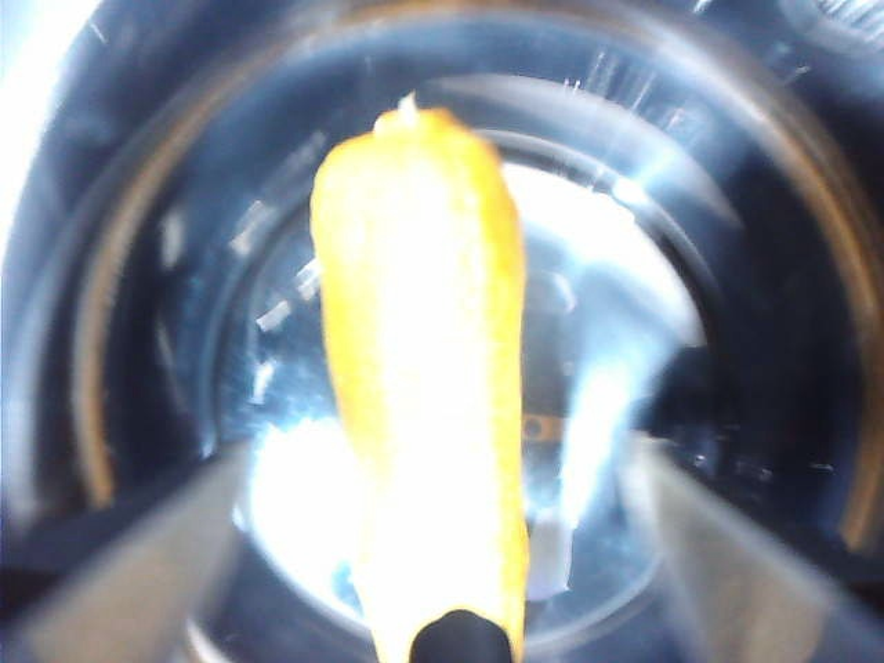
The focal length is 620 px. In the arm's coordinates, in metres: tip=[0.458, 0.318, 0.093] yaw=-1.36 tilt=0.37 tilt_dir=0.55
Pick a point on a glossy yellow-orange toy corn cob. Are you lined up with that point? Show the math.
Glossy yellow-orange toy corn cob: at (421, 373)
Going straight down, the gripper lands at: (452, 449)
Error right in the picture ≈ -0.001 m
Error up in the picture ≈ 0.020 m
Picture right, in the arm's axes = (cos(yaw), sin(yaw)) = (cos(-1.36), sin(-1.36)) = (0.209, -0.978)
Picture up, in the arm's axes = (-sin(yaw), cos(yaw)) = (0.978, 0.209)
Move = error right × picture right + error up × picture up = -0.001 × (0.209, -0.978) + 0.020 × (0.978, 0.209) = (0.019, 0.005) m
Target = tip + move = (0.458, 0.318) + (0.019, 0.005) = (0.477, 0.323) m
Length of the move = √(0.019² + 0.005²) = 0.01965 m
Lined up (within 0.02 m)? 0.01965 < 0.02, so yes
